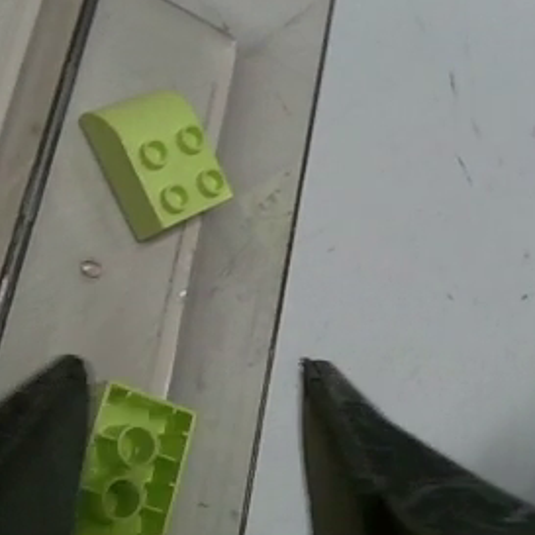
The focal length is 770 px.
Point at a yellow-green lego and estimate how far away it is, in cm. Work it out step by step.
Location: (159, 163)
Edge pixels: (129, 100), (185, 221)
Apparent span = sqrt((185 - 129)**2 + (221 - 100)**2) = 133 px
Physical span ~ 4.5 cm
Distance from the camera = focal length * physical span / apparent span = 770 * 4.5 / 133 = 26.1 cm
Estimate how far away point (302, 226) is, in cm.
31.0
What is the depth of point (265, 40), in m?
0.288
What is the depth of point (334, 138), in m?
0.327
